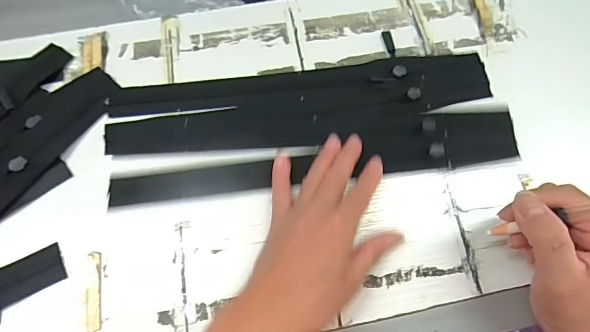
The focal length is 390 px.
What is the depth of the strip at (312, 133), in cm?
35.0
